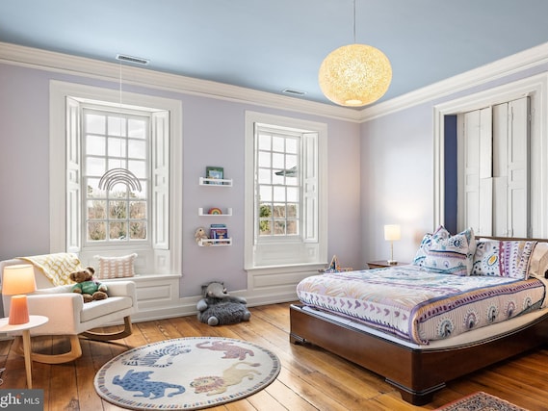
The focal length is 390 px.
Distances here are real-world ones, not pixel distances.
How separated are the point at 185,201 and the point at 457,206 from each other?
3366 mm

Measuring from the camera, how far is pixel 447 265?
372cm

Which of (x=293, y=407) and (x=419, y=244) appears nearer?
(x=293, y=407)

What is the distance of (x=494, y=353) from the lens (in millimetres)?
2867

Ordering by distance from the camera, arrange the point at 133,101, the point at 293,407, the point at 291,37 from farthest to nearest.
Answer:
1. the point at 133,101
2. the point at 291,37
3. the point at 293,407

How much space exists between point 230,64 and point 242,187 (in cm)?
154

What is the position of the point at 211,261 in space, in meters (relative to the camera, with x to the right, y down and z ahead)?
(-0.78, 0.70, 4.88)

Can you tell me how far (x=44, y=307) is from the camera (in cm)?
305

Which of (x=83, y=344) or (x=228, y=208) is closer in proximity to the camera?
(x=83, y=344)

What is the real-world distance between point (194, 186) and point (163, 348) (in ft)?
6.53

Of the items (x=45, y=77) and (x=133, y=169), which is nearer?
(x=45, y=77)

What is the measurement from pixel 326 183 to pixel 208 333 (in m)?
2.79

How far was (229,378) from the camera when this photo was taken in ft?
9.25

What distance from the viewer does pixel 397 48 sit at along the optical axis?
3759mm

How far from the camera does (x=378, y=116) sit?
572 cm

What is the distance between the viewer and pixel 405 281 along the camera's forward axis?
10.8ft

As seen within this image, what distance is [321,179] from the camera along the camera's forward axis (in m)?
5.68

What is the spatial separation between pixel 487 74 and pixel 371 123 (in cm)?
188

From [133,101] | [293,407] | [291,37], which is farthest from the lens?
[133,101]

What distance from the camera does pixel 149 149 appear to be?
4875mm

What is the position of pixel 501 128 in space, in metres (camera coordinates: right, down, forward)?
(2.57, -0.87, 4.32)

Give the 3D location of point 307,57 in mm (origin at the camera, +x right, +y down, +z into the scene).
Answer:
(350, -1532, 4007)

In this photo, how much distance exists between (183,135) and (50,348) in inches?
102
